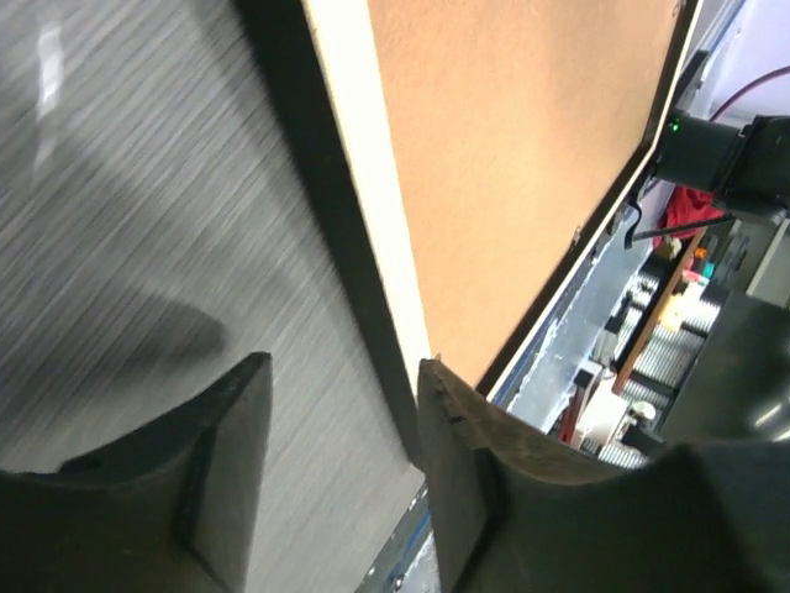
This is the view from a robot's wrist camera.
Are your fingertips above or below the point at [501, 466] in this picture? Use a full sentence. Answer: In the picture, the fingertips are above the point at [501, 466].
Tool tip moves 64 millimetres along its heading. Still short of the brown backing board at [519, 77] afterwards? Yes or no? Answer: Yes.
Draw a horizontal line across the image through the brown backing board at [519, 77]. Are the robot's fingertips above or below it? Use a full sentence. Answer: In the image, the robot's fingertips are below the brown backing board at [519, 77].
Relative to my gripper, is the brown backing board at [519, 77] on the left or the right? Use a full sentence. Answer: To reach the brown backing board at [519, 77], the hand has to go right.
